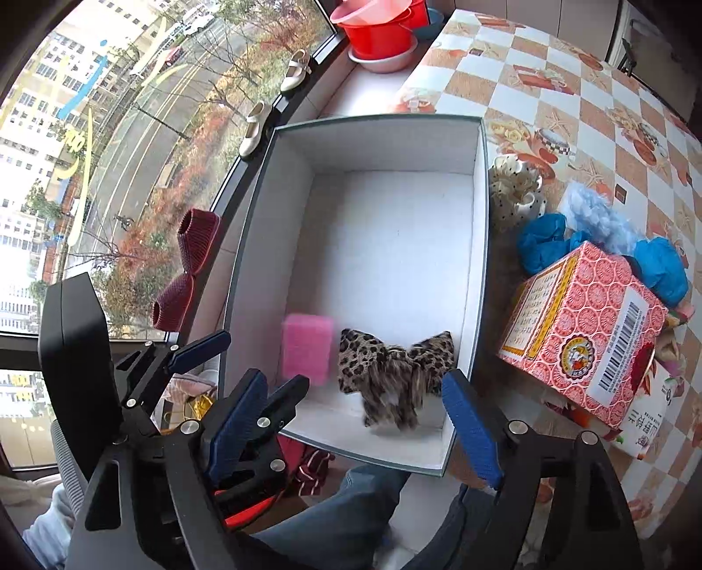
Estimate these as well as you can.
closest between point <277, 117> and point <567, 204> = point <567, 204>
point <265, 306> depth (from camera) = 0.273 metres
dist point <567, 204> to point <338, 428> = 0.317 metres
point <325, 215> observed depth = 0.309 metres
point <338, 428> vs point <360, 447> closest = point <360, 447>
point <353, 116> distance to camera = 0.206 metres
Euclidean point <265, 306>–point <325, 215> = 0.127 metres
